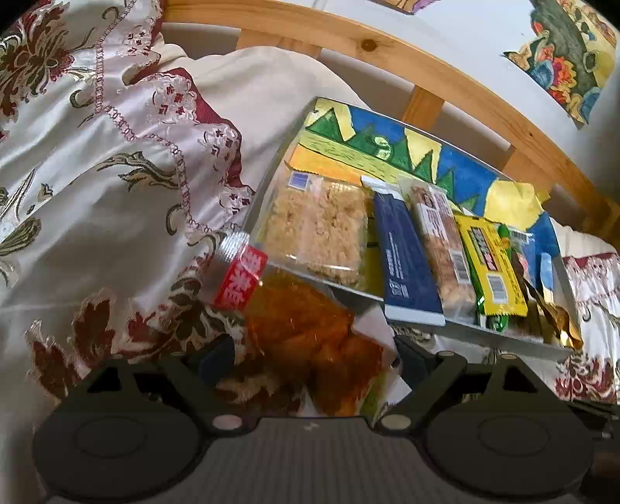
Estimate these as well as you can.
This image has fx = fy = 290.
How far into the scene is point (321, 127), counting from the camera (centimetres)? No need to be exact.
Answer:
30 centimetres
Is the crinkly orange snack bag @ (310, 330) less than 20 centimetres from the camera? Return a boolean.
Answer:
True
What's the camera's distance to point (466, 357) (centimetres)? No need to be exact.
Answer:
19 centimetres
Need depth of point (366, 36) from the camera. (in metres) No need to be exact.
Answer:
0.28 metres
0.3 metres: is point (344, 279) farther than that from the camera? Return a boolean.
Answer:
False
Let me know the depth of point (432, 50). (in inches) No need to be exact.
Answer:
12 inches
